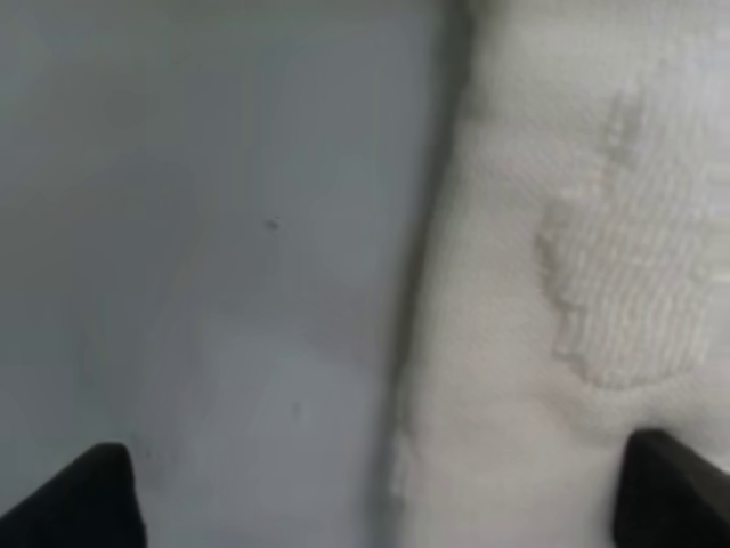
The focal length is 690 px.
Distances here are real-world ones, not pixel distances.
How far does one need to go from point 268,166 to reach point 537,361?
51 millimetres

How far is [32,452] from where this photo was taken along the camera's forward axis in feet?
0.444

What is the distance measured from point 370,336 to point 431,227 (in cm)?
2.2

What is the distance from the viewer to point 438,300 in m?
0.107

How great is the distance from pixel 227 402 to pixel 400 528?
0.125 ft

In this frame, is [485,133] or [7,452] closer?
[485,133]

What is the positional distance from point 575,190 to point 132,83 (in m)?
0.067

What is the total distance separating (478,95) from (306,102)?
0.025 meters

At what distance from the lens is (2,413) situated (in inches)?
5.22

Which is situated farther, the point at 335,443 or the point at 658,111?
the point at 335,443

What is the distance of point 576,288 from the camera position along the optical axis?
0.334 feet

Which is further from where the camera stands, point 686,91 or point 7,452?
point 7,452

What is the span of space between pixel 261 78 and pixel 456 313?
46mm

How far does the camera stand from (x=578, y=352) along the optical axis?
0.106 metres

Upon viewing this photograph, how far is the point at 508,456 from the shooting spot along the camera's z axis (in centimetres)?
11.4

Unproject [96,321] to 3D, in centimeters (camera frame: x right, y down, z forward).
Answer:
(-4.7, 0.8, 12.2)

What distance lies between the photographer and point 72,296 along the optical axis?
0.397 feet

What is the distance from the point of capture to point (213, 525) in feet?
0.446

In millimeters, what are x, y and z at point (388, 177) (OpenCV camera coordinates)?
(3, -15, 105)

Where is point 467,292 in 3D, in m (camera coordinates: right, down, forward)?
(0.015, 0.002, 0.105)

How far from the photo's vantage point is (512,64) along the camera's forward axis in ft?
0.303
